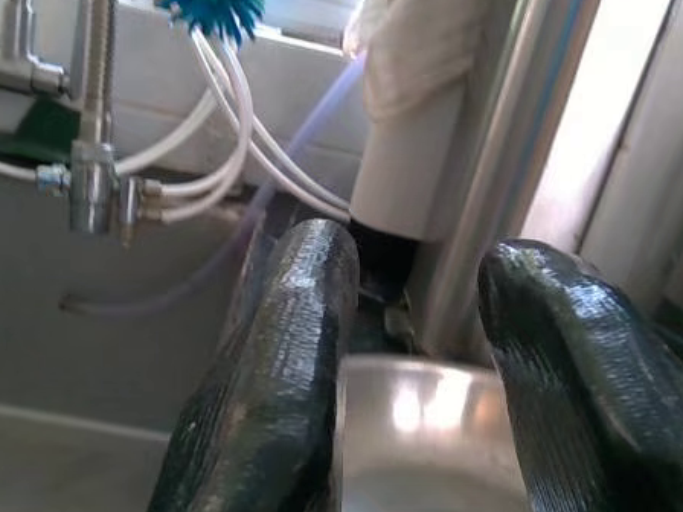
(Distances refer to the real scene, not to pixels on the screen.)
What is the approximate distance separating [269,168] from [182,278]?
0.417 feet

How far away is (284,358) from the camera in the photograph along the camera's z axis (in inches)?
2.43

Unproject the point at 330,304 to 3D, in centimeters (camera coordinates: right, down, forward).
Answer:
(-0.1, 0.6, 7.1)

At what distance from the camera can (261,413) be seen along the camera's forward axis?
0.057 metres

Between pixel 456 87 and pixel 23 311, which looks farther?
pixel 23 311

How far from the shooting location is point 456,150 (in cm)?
32.5

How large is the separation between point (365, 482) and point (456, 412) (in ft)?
0.139

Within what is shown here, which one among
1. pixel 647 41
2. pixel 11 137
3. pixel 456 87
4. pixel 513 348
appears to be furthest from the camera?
pixel 11 137

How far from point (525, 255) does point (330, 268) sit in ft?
0.097

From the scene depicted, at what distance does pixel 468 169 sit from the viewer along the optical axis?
29.6 cm

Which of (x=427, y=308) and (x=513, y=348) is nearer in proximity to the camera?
(x=513, y=348)

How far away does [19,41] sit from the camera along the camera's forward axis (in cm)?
43.6

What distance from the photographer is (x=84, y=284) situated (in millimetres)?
486

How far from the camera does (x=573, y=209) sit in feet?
0.880

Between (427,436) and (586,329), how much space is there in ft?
0.536

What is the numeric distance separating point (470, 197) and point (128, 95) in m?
0.321

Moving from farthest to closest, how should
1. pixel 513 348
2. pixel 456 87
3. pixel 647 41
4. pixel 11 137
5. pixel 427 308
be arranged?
pixel 11 137
pixel 456 87
pixel 427 308
pixel 647 41
pixel 513 348

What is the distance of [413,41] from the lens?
1.144 ft

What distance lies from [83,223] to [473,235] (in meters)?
0.222

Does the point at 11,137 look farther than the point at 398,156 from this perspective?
Yes

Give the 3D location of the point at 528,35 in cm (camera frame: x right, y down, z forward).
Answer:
(8.3, -9.9, 26.5)

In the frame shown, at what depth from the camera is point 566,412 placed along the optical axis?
67 millimetres

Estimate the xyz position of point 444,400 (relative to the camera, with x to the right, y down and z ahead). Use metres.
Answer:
(0.038, 0.053, 0.225)
